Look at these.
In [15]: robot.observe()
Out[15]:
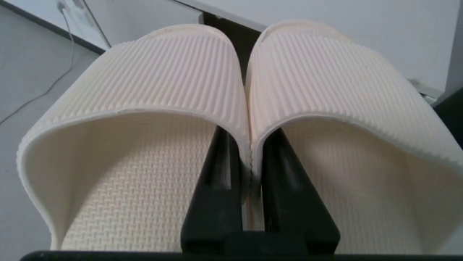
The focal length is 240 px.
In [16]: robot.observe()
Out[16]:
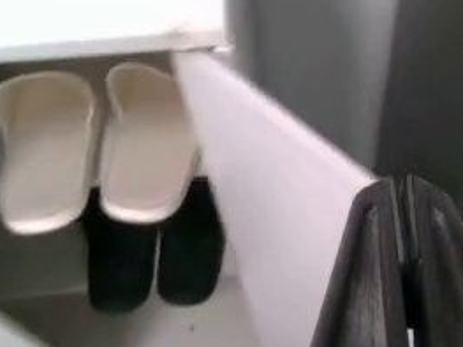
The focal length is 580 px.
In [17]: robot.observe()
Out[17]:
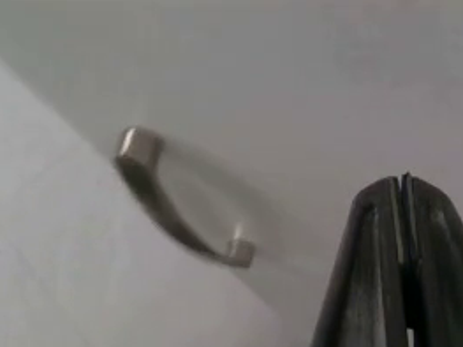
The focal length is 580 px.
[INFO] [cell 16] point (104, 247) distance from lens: 0.77 m
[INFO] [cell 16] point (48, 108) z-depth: 0.64 m
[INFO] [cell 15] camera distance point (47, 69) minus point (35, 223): 0.36 m
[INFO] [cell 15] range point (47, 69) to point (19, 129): 0.37 m
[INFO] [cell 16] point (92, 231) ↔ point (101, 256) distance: 0.04 m
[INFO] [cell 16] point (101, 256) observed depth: 0.76 m
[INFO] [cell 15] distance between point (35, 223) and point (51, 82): 0.75 m
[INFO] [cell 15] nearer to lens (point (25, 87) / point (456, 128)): point (456, 128)
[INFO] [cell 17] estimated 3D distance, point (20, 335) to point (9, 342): 0.02 m
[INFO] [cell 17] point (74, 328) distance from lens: 1.04 m
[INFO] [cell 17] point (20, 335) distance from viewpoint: 1.08 m
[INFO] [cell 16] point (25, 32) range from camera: 0.40 m
